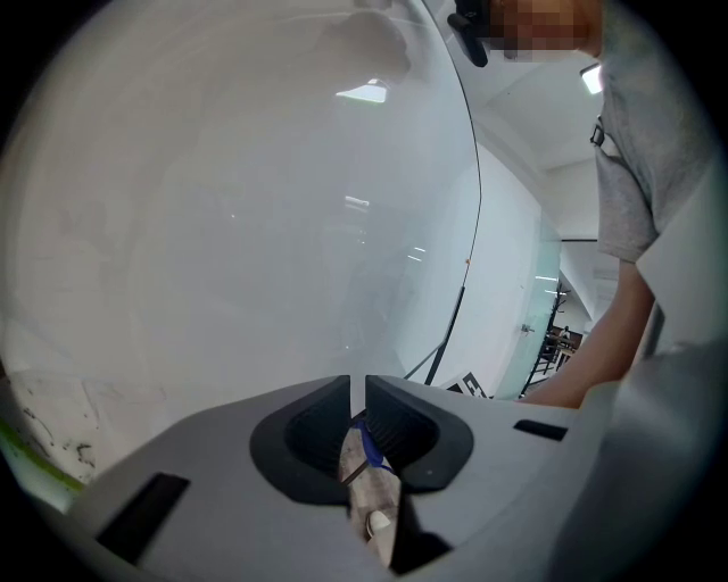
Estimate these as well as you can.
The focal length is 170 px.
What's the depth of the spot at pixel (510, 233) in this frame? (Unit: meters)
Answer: 1.28m
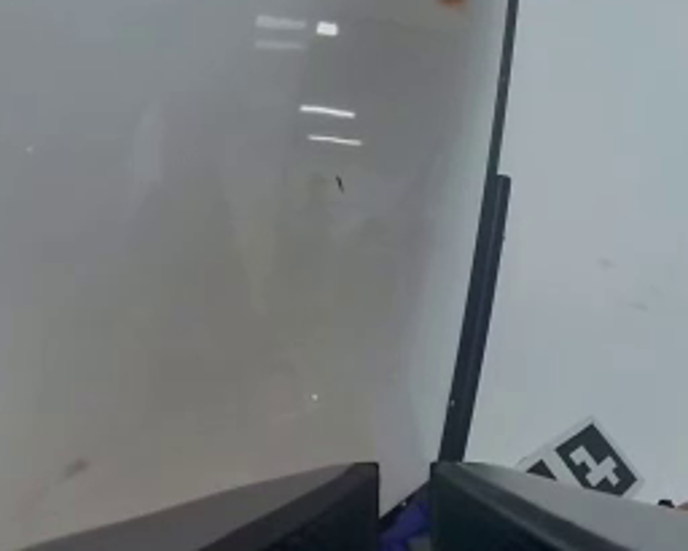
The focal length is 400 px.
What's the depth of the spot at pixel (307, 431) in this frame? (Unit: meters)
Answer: 0.25m
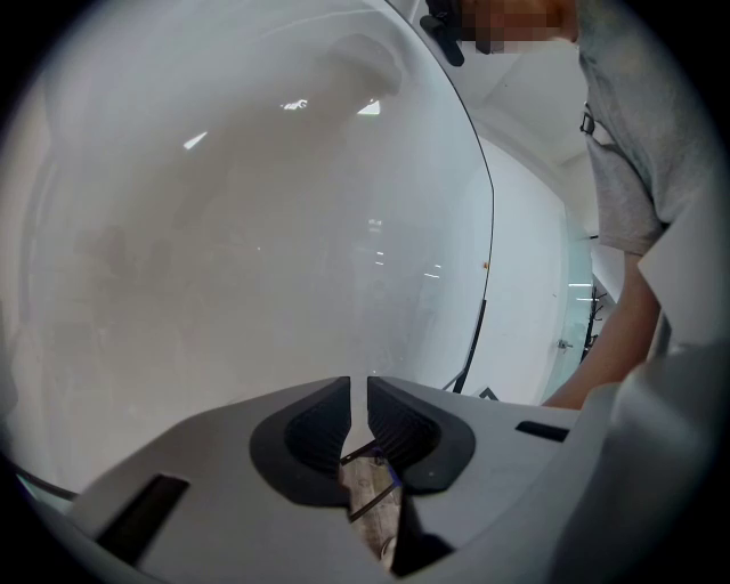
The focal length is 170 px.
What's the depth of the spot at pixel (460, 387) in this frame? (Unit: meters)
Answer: 0.70m
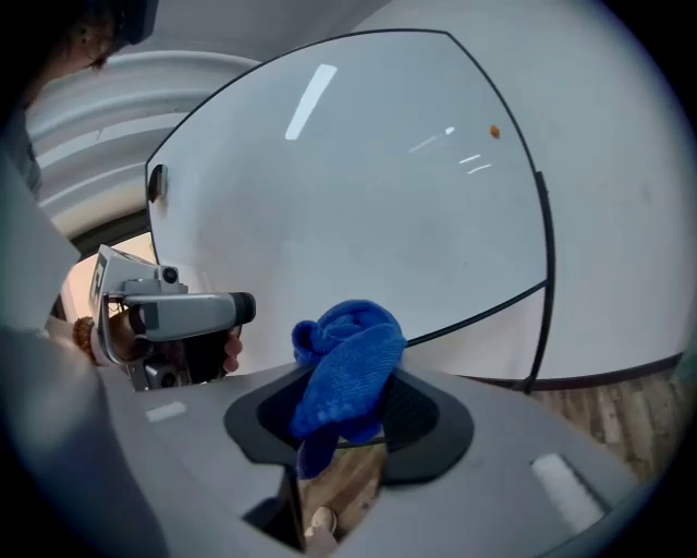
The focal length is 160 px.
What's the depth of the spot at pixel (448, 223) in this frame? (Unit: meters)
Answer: 0.33m
